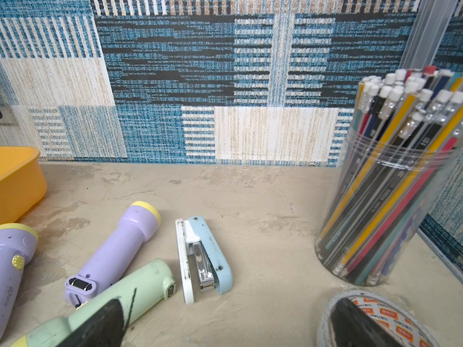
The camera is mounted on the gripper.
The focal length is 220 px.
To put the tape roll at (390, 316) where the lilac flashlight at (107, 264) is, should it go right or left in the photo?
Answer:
left
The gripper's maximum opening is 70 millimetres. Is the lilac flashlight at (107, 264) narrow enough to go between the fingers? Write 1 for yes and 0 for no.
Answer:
1
